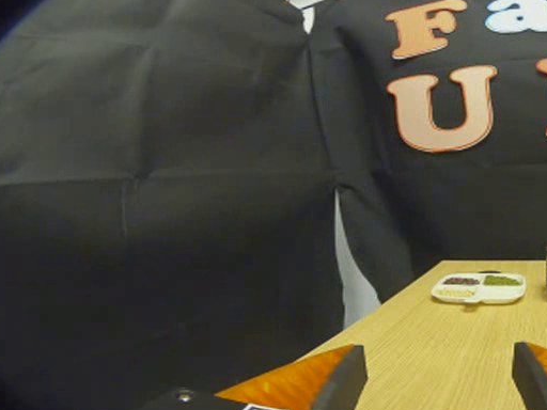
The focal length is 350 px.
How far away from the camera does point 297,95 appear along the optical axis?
109.5 centimetres

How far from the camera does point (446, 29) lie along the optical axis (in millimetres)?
842

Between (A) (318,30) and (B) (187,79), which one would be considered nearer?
(B) (187,79)

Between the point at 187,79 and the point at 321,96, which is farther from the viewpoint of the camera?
the point at 321,96

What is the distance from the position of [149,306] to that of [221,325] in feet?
0.659

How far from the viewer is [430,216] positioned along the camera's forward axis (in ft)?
2.944

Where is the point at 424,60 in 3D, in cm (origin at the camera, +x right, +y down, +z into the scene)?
(41.9, -52.3, 90.1)

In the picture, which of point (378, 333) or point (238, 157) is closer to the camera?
point (378, 333)

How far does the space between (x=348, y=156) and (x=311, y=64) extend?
1.399 ft

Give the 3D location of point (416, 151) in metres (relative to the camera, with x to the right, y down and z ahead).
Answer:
(0.406, -0.184, 0.920)

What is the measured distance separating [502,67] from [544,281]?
2.229ft

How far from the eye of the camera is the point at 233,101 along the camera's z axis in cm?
91.2

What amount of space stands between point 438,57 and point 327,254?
31.32 inches

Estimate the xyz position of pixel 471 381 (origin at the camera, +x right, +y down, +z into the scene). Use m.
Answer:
(0.182, 0.213, 0.264)

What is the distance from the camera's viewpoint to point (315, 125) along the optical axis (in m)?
1.135

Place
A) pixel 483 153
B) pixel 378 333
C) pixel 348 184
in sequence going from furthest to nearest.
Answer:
pixel 348 184, pixel 483 153, pixel 378 333

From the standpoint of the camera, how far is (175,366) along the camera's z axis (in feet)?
2.333

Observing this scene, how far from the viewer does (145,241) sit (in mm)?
709

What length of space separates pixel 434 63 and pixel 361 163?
16.98 inches

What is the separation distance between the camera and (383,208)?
1042 millimetres

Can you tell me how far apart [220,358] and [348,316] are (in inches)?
21.27

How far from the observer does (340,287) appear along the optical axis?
1.117 metres

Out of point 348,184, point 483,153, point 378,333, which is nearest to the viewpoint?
point 378,333
